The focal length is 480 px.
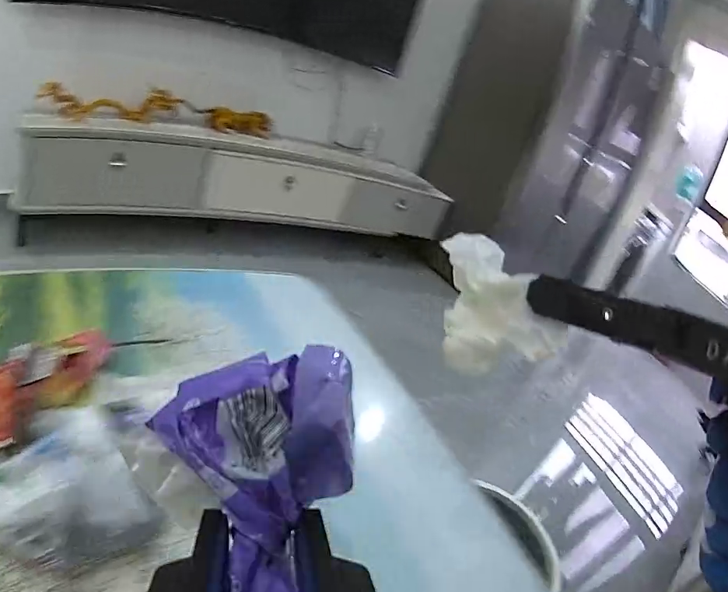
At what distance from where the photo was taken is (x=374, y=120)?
217.6 centimetres

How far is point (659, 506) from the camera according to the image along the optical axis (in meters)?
1.436

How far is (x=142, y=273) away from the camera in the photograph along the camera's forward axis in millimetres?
460

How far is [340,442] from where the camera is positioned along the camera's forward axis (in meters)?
0.105

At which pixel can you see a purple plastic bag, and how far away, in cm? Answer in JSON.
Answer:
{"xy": [270, 435], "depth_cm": 9.9}

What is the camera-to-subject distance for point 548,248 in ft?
7.864

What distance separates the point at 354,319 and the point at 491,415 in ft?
1.785

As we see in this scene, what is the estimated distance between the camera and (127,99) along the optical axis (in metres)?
1.508

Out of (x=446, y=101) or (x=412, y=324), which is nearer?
(x=412, y=324)

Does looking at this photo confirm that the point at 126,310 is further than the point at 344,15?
No

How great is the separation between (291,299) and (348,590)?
0.453 m

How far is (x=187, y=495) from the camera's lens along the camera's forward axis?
101mm

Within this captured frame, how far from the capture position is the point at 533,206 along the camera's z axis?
214.4cm

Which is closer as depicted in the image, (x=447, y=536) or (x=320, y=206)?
(x=447, y=536)

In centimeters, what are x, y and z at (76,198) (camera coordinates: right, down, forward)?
(-88.7, -35.6, 131.3)

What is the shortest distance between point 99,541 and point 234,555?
0.163 metres

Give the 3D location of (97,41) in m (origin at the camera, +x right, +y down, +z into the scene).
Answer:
(-0.848, -0.962, 1.328)

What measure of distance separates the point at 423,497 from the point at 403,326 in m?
1.359
